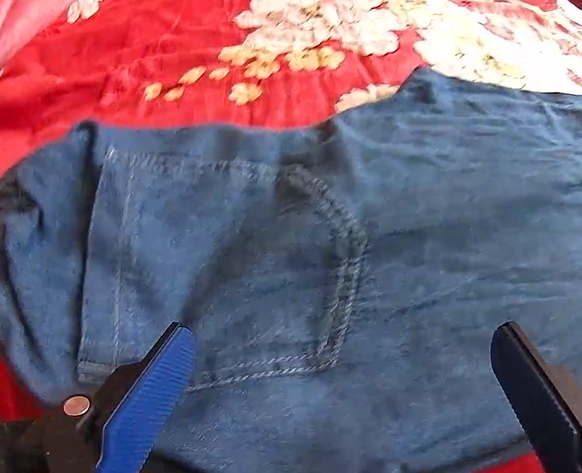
**Does the spot at (186,35) sit beyond the 20 centimetres mark from the camera? (Y/N)**
Y

**Looking at this photo, is the spot at (581,324) farther from the camera than the spot at (196,61)? (Y/N)**
N

**Not the pixel distance, the real one: how far is the spot at (241,358) from the spot at (283,88)?**
18.9 centimetres

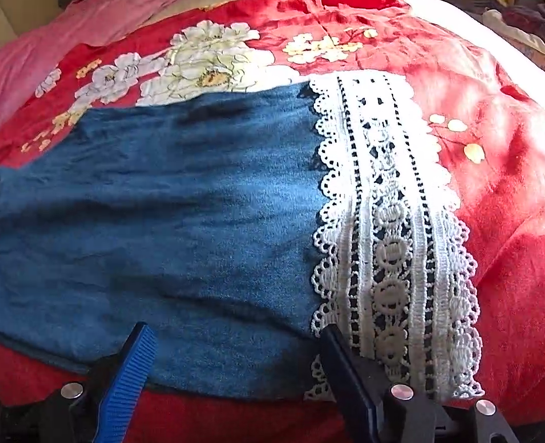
**Does the spot at (232,174) sit beyond the 40 centimetres mark from the camera? (Y/N)**
N

**Looking at this photo, is the spot at (155,238) farther from the camera than the spot at (87,13)? (Y/N)**
N

**Not the pixel distance, the real one: how far is the spot at (155,238) from the spot at (438,358)?**
15.4 centimetres

